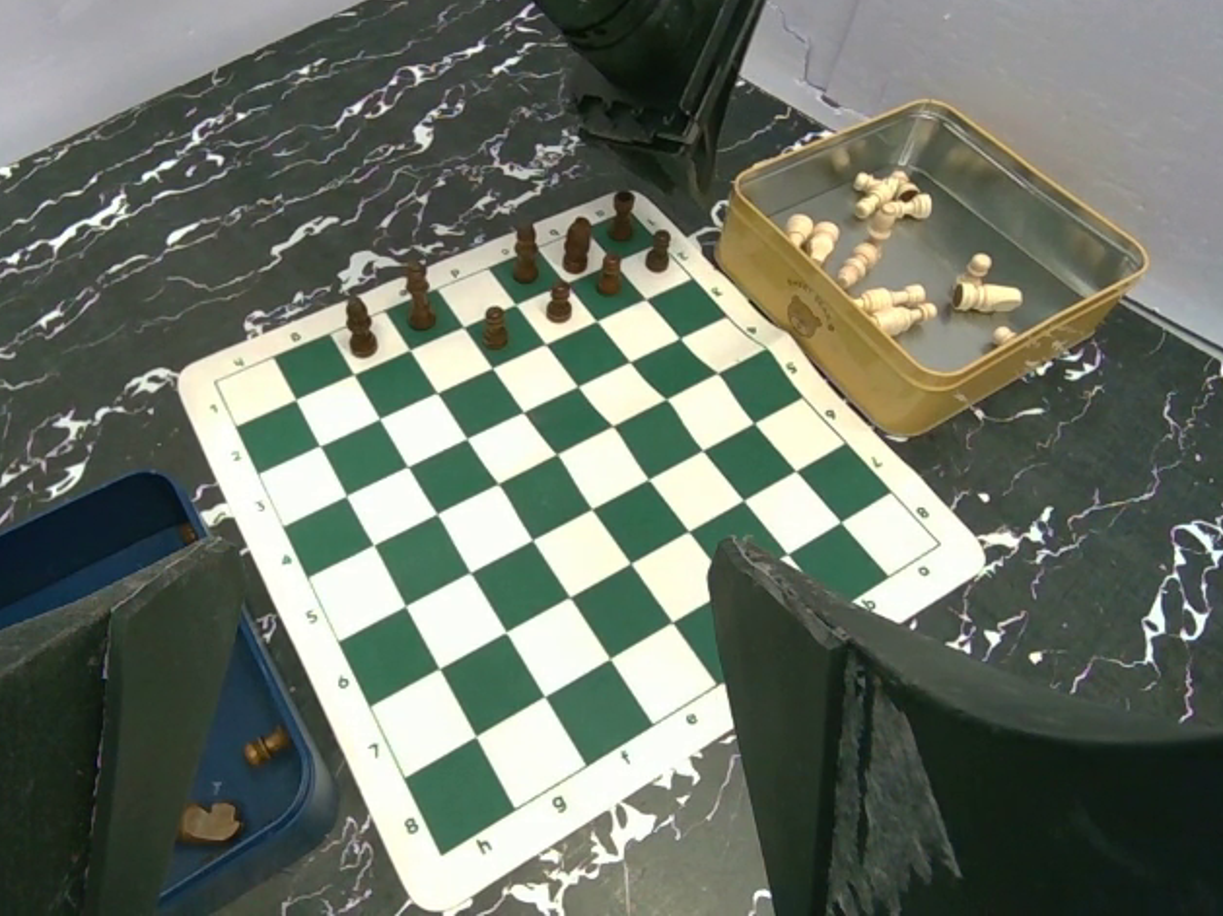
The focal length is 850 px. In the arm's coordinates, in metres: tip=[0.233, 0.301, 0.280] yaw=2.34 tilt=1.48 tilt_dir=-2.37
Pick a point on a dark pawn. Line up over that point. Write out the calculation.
Dark pawn: pixel (562, 288)
Spot straight below the gripper: (505, 844)
Error right in the picture ≈ 0.035 m
Error up in the picture ≈ 0.301 m
Picture right, in the arm's axes = (cos(yaw), sin(yaw)) = (cos(2.34), sin(2.34)) = (-0.696, 0.718)
Picture up, in the arm's axes = (-sin(yaw), cos(yaw)) = (-0.718, -0.696)
Move = error right * picture right + error up * picture up = 0.035 * (-0.696, 0.718) + 0.301 * (-0.718, -0.696) = (-0.240, -0.184) m
Target = tip + move = (0.233, 0.301) + (-0.240, -0.184) = (-0.007, 0.117) m
Length of the move = sqrt((-0.240)^2 + (-0.184)^2) = 0.302 m
Lined up before the move (within 0.02 m)? 0.302 >= 0.02, so no
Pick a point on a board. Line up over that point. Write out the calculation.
Board: pixel (487, 496)
Spot straight below the gripper: (505, 844)
Error right in the picture ≈ -0.010 m
Error up in the picture ≈ 0.172 m
Picture right, in the arm's axes = (cos(yaw), sin(yaw)) = (cos(2.34), sin(2.34)) = (-0.696, 0.718)
Picture up, in the arm's axes = (-sin(yaw), cos(yaw)) = (-0.718, -0.696)
Move = error right * picture right + error up * picture up = -0.010 * (-0.696, 0.718) + 0.172 * (-0.718, -0.696) = (-0.117, -0.127) m
Target = tip + move = (0.233, 0.301) + (-0.117, -0.127) = (0.116, 0.174) m
Length of the move = sqrt((-0.117)^2 + (-0.127)^2) = 0.173 m
Lined up before the move (within 0.02 m)? 0.173 >= 0.02, so no
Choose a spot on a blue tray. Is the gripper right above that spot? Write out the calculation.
Blue tray: pixel (63, 555)
Spot straight below the gripper: (505, 844)
Error right in the picture ≈ -0.218 m
Error up in the picture ≈ 0.129 m
Picture right, in the arm's axes = (cos(yaw), sin(yaw)) = (cos(2.34), sin(2.34)) = (-0.696, 0.718)
Picture up, in the arm's axes = (-sin(yaw), cos(yaw)) = (-0.718, -0.696)
Move = error right * picture right + error up * picture up = -0.218 * (-0.696, 0.718) + 0.129 * (-0.718, -0.696) = (0.059, -0.246) m
Target = tip + move = (0.233, 0.301) + (0.059, -0.246) = (0.292, 0.055) m
Length of the move = sqrt(0.059^2 + (-0.246)^2) = 0.253 m
Lined up (within 0.02 m)? 0.253 >= 0.02, so no
